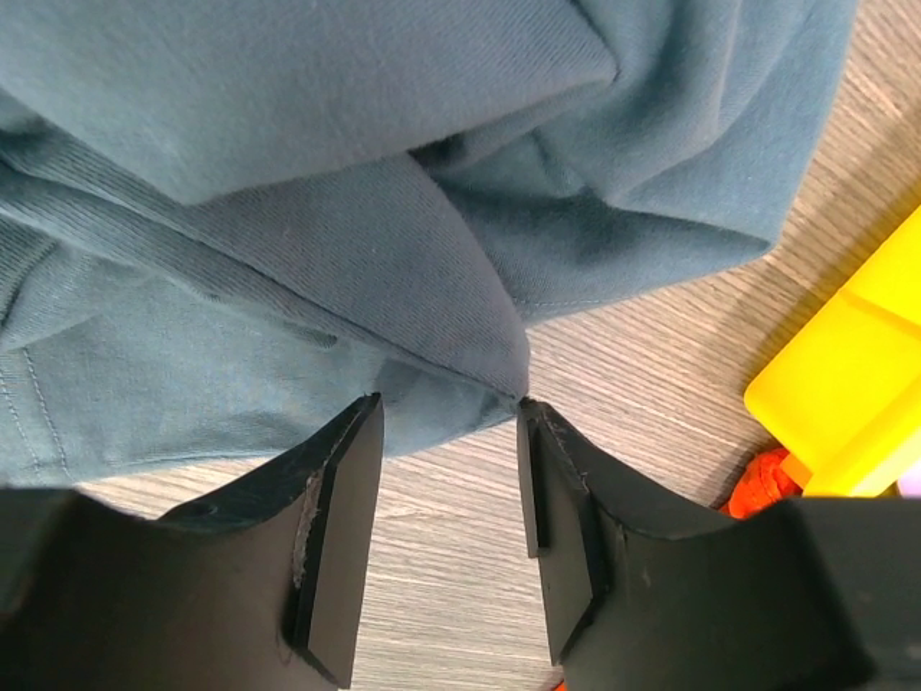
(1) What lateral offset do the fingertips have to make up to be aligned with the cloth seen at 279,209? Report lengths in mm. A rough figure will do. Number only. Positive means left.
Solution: 25
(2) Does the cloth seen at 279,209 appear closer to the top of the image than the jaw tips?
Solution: yes
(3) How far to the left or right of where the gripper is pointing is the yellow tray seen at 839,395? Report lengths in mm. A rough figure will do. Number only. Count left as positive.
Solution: -120
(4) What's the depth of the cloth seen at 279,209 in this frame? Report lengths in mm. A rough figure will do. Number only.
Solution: 87
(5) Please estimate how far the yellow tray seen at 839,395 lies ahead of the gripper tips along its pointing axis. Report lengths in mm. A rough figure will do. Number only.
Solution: 18
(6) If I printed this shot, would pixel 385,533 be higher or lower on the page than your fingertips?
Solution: lower
